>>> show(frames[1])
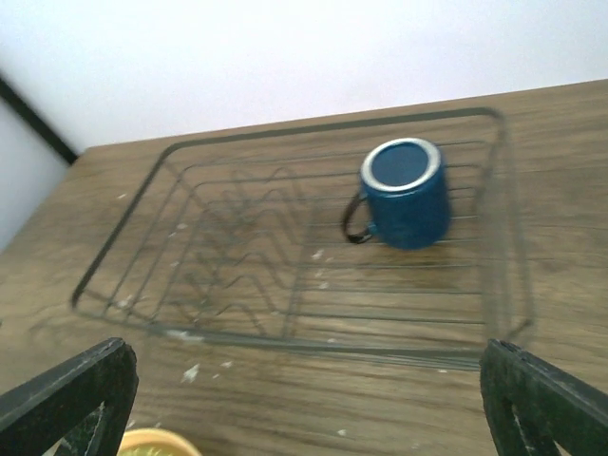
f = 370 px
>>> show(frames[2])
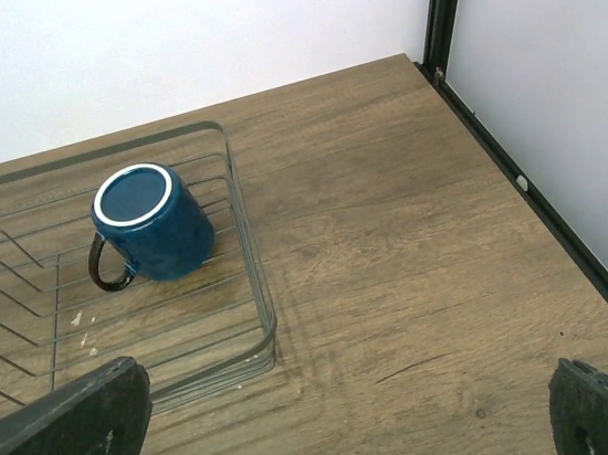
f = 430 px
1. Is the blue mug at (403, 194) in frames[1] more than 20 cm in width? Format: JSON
{"estimate": false}
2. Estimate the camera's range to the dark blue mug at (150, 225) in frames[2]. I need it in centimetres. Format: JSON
{"estimate_cm": 37.0}
